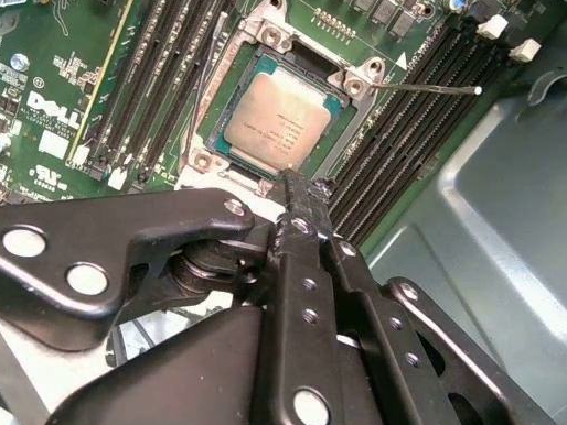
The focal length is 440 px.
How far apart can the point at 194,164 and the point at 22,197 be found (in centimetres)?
10.0

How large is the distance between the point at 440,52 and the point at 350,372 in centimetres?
17.7

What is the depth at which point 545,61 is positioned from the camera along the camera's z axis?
0.21 m

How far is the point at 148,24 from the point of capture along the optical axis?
196 millimetres

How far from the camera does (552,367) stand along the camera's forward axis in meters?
0.14

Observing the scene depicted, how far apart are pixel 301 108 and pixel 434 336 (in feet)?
0.45

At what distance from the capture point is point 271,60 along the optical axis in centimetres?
20.5

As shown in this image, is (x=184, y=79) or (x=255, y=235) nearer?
(x=255, y=235)

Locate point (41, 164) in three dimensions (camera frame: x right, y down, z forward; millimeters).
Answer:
(-130, -26, 228)

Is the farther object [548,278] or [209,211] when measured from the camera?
[548,278]

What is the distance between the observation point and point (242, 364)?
0.233 feet

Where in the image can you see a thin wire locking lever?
(432, 87)

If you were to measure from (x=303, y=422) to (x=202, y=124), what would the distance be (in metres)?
0.18

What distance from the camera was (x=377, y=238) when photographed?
259mm

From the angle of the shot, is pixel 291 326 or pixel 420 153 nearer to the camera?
pixel 291 326

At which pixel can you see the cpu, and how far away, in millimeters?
(269, 123), 217 millimeters

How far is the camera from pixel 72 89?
0.21 metres

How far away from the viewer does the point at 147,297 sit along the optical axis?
0.10m

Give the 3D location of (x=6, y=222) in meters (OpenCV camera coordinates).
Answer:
(-0.045, 0.002, 0.068)
